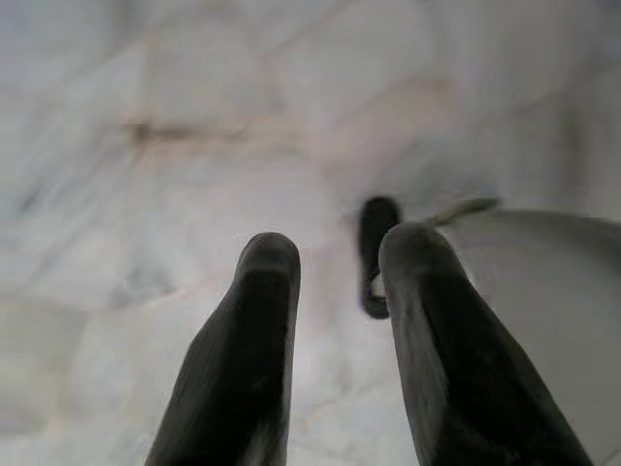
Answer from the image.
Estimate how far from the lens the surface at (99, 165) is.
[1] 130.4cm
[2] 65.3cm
[2]
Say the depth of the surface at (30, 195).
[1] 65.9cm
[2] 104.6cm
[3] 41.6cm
[1]
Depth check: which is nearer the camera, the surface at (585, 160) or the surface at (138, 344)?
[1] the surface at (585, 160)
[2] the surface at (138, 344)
[2]
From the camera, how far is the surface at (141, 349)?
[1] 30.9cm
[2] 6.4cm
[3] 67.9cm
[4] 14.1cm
[3]
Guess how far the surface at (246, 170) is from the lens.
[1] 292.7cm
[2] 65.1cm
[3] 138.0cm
[2]
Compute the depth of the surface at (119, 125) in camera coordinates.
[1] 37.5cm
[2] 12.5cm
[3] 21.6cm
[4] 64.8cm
[4]
